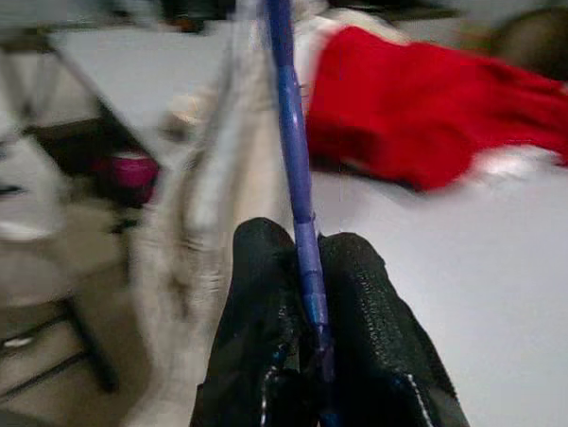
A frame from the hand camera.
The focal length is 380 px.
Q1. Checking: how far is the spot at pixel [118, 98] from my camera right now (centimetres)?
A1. around 47.5 centimetres

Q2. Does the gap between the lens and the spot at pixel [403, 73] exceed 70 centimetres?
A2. no

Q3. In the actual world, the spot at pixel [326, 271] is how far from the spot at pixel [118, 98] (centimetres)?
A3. around 47.8 centimetres

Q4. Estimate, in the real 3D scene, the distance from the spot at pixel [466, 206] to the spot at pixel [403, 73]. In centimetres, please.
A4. around 15.7 centimetres

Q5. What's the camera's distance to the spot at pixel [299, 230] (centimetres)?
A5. around 7.8 centimetres

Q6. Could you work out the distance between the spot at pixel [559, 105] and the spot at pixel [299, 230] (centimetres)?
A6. around 51.8 centimetres

